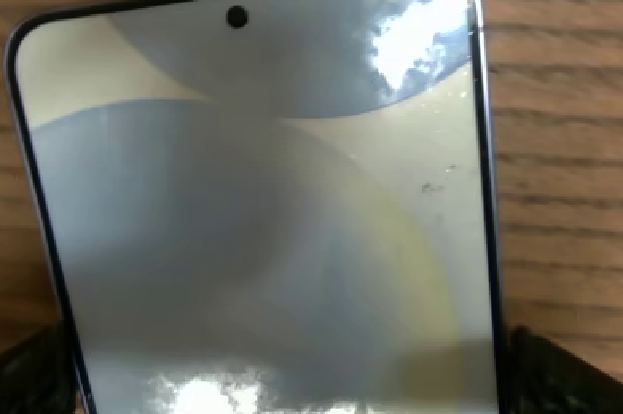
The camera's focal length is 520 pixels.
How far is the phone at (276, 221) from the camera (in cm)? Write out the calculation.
Real size ≈ 8.1 cm
Edge pixels: (45, 242), (494, 203)
Size in the image = √((494 − 45)² + (242 − 203)²) = 451 px
Depth = focal length × real size / size in the image = 520 × 8.1 / 451 = 9.3 cm
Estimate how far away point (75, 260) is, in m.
0.092
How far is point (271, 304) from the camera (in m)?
0.094
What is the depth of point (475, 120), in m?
0.091
